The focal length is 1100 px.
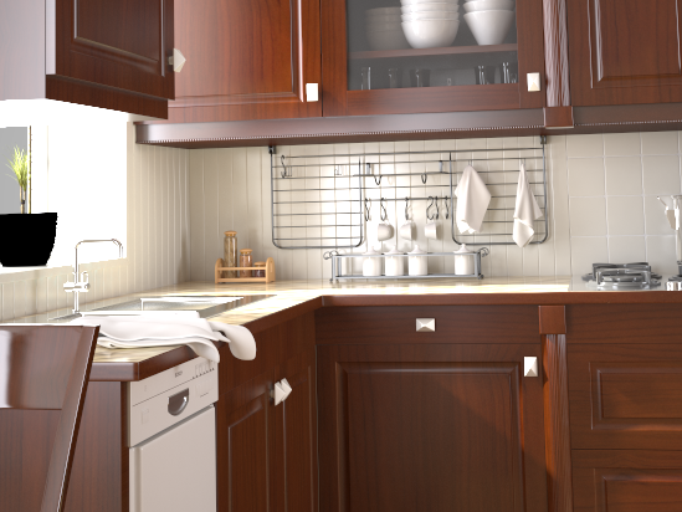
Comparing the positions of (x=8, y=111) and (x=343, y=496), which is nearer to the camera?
(x=8, y=111)

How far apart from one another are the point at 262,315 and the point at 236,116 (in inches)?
34.8

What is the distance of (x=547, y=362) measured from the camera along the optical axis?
9.61 ft

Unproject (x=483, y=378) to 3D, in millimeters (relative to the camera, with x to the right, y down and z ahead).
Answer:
(383, 323, 2991)

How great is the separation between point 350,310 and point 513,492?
0.64m

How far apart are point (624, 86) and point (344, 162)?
3.37 feet

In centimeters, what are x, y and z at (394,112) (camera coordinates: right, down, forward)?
(15, -41, 313)

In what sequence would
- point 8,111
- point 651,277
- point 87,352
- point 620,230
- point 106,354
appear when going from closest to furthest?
point 87,352 < point 106,354 < point 8,111 < point 651,277 < point 620,230

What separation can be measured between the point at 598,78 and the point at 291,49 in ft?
2.93

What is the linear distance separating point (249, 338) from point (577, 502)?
118 cm

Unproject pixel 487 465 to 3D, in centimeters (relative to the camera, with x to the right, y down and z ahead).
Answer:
(39, 55, 300)

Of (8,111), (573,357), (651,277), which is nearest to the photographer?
(8,111)

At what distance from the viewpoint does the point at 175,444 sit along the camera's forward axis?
208 cm

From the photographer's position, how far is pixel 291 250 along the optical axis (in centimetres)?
370

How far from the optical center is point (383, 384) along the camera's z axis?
3.06 m

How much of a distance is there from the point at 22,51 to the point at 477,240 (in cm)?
195

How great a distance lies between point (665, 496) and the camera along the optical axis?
290 centimetres

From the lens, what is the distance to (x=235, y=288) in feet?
11.0

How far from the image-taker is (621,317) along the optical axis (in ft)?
9.51

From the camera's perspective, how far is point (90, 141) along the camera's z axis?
3.28m

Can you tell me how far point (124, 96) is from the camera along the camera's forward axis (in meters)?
2.22

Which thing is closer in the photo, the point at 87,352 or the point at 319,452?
the point at 87,352
